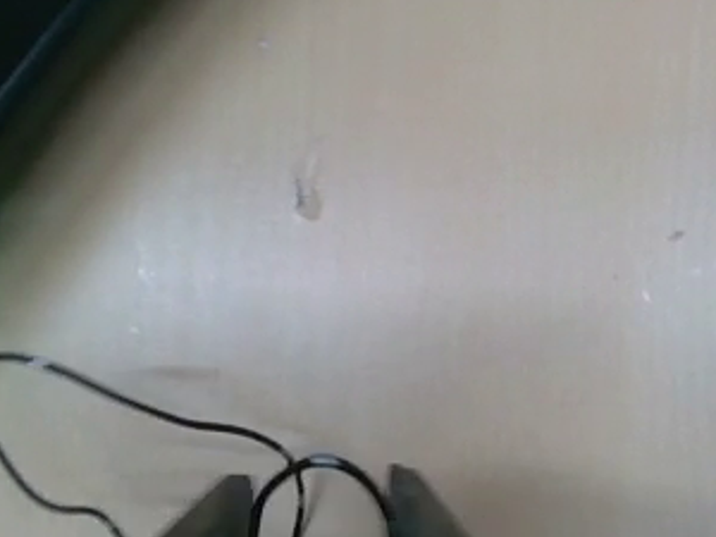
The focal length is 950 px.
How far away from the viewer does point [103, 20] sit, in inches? about 6.6 in
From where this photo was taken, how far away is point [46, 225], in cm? about 19.9 cm
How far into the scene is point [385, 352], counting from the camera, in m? about 0.184 m
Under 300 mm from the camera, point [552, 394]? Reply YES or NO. YES
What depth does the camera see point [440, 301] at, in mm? about 182 mm
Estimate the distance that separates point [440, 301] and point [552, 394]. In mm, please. about 28 mm
